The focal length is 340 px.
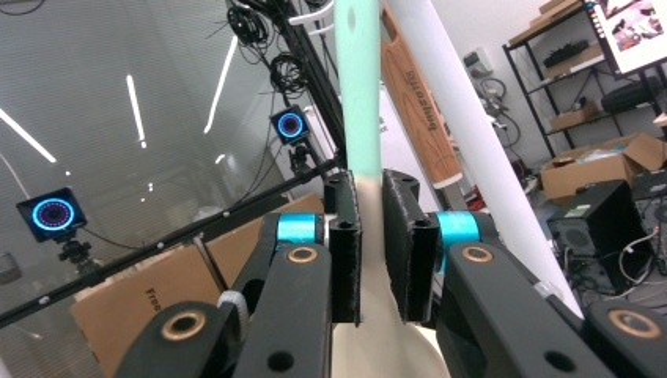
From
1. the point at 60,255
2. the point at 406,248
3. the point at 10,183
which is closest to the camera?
the point at 406,248

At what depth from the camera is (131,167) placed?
8.111ft

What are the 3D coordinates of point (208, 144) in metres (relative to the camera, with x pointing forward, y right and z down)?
(2.721, -1.000, -0.351)

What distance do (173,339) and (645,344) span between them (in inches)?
2.65

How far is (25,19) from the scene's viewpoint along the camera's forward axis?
2327 mm

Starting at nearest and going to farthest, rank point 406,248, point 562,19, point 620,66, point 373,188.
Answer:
point 406,248
point 373,188
point 620,66
point 562,19

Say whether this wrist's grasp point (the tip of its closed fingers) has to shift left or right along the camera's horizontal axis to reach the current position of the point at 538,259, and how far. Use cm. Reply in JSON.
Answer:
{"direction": "right", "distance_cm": 9.8}

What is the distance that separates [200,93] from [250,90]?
411mm

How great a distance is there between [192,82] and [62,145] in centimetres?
100.3

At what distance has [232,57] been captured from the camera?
289.5 cm

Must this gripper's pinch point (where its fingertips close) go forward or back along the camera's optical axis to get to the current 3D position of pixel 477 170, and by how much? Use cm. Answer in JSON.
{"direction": "forward", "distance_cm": 6.4}

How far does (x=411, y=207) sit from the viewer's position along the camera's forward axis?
3.43 inches

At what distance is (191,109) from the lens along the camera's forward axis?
2.700 m

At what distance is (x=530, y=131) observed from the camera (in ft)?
9.790

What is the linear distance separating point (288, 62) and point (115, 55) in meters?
1.886

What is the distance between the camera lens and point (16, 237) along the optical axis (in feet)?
7.145

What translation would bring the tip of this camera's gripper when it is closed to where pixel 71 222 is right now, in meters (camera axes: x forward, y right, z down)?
(0.892, -0.786, 0.096)

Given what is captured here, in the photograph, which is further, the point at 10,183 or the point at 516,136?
the point at 516,136

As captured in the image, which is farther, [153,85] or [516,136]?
[516,136]

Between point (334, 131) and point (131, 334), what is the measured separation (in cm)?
140.9

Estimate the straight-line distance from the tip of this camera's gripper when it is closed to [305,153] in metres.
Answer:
1.334

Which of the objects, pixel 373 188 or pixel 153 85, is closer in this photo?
pixel 373 188

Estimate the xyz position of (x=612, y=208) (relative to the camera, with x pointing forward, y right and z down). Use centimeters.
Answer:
(141.1, 116.0, 8.6)

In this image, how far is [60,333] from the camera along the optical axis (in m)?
2.218

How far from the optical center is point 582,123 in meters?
2.571

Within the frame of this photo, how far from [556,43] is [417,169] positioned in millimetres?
1479

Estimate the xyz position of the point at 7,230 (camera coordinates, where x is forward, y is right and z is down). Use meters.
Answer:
(2.166, -2.084, 0.272)
